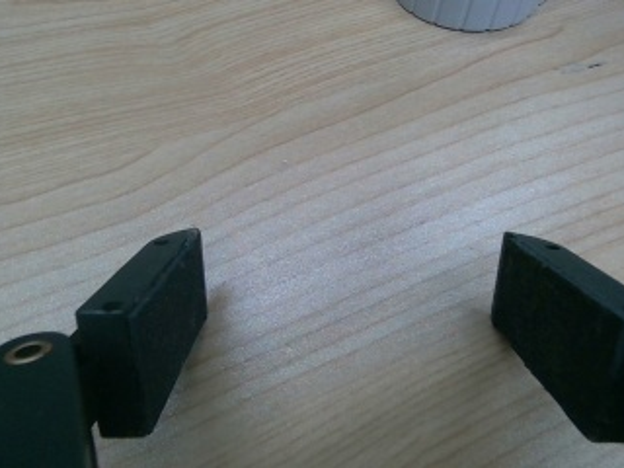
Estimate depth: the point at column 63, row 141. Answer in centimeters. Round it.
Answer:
17cm
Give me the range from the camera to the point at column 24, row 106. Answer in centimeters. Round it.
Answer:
18cm
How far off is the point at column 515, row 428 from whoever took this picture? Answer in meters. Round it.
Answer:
0.14m
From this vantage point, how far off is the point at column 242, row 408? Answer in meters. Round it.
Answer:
0.13m
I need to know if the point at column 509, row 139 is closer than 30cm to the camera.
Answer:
yes
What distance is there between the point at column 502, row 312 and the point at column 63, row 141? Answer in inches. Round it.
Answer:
7in
